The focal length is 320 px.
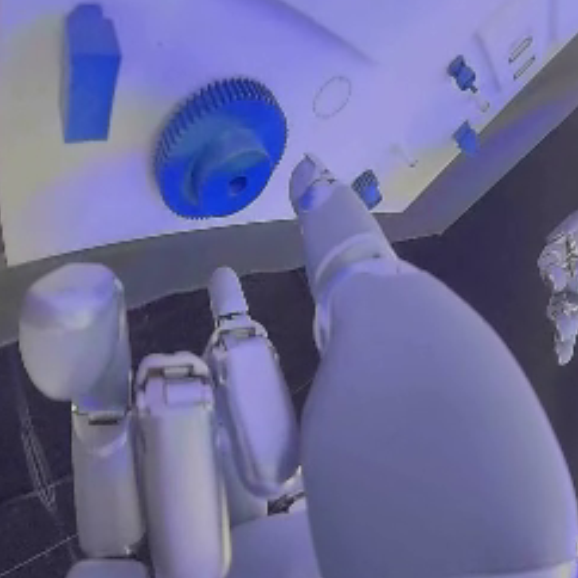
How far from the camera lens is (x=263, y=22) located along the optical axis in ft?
0.338

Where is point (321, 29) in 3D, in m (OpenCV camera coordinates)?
(0.011, -0.086, 0.118)

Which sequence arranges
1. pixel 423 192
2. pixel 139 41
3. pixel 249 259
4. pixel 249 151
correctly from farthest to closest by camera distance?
pixel 423 192 → pixel 249 259 → pixel 249 151 → pixel 139 41

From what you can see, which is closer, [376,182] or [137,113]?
[137,113]

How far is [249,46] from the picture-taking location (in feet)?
0.358

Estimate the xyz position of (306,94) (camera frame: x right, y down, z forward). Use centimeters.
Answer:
(0.8, -7.6, 14.7)

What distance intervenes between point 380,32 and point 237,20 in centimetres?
6.3

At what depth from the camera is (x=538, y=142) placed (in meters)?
0.514

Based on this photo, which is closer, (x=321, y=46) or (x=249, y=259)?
(x=321, y=46)

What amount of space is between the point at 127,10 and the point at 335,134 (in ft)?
0.443

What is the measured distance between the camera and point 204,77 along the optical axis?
0.109m

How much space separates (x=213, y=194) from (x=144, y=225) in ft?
0.167

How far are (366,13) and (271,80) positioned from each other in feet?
0.148

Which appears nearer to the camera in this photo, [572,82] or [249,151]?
[249,151]

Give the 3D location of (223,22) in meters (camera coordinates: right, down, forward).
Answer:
(-0.024, -0.072, 0.096)

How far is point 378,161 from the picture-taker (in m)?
0.244

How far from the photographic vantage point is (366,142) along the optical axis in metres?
0.211

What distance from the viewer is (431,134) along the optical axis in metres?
0.254

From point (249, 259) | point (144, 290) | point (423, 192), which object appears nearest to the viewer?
point (144, 290)

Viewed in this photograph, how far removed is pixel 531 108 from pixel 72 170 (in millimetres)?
481

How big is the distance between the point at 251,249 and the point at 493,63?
0.218 meters

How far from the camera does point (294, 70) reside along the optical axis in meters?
0.130

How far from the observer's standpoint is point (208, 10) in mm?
89
